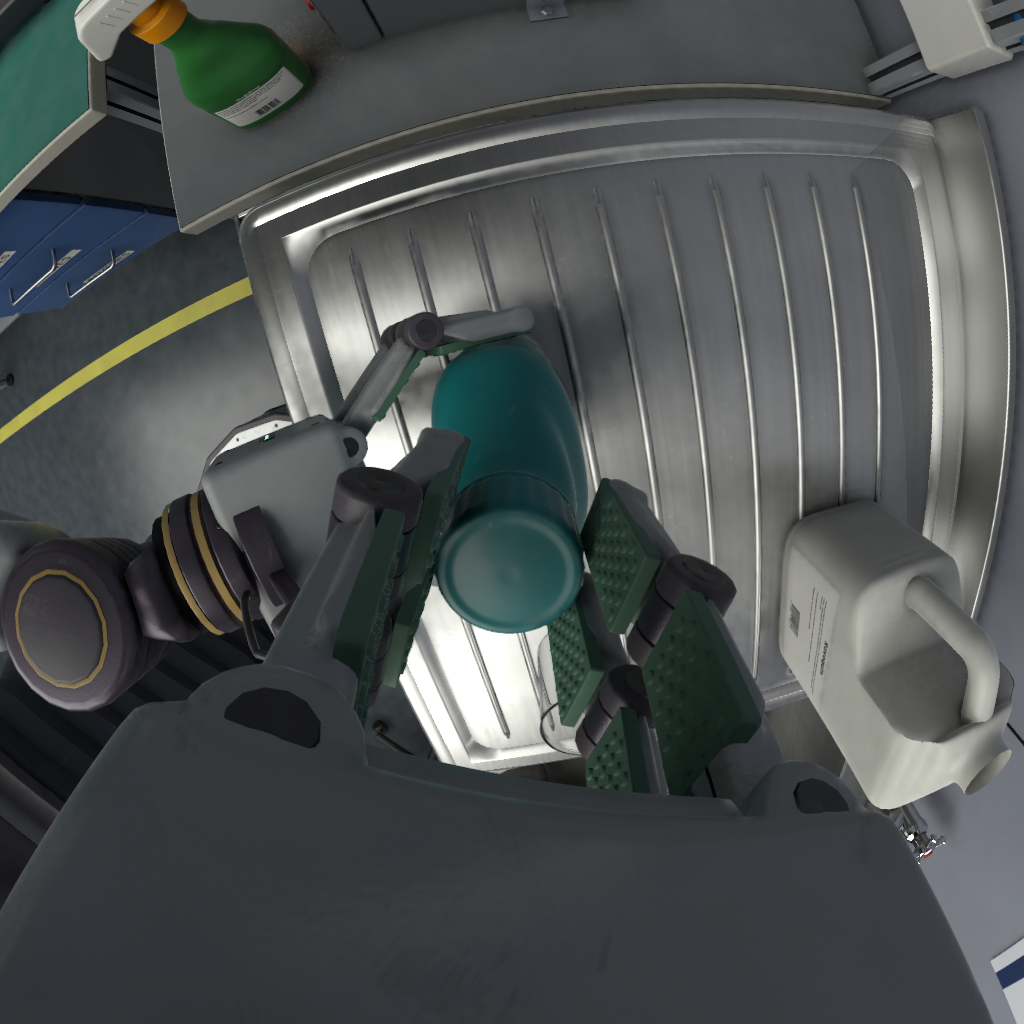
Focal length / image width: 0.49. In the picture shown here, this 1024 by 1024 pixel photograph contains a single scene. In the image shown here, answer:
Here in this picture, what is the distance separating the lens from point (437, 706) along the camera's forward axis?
0.475 metres

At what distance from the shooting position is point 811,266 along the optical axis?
314 mm

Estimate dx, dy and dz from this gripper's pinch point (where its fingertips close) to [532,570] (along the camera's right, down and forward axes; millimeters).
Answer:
(5, 1, -3)

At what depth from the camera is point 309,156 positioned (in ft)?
1.050

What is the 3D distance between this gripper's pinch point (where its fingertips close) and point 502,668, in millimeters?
359

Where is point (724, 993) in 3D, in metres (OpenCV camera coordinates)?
(0.014, 0.032, 0.020)

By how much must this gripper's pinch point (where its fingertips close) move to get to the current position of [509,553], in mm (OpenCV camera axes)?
(0, -4, -5)

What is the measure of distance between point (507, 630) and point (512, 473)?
0.043 metres

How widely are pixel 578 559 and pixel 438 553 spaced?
0.035 meters

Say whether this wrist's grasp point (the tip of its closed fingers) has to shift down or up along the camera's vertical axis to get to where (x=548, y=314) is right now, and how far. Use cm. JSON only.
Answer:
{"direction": "up", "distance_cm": 15.4}

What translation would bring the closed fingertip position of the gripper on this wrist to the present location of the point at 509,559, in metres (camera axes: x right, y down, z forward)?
(0.000, -0.002, -0.004)

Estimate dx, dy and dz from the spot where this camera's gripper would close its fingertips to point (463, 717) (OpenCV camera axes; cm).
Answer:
(-5.0, 19.9, 36.1)

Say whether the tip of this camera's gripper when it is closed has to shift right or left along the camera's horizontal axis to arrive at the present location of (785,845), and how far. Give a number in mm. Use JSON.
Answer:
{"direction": "right", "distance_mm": 25}

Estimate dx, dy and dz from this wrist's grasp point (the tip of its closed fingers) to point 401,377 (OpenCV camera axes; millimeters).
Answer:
(-44, -67, 64)

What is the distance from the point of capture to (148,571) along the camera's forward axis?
15.9cm

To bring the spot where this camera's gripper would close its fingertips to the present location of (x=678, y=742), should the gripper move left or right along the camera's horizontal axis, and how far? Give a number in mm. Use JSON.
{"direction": "right", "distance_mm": 26}

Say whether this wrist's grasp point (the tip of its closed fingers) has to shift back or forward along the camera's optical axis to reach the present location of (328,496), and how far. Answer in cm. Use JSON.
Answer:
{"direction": "forward", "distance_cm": 5.9}

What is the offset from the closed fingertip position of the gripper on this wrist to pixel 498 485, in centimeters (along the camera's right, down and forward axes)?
(-0.3, -2.1, 0.3)

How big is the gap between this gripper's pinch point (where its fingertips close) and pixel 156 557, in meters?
0.145

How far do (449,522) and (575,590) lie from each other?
0.120ft
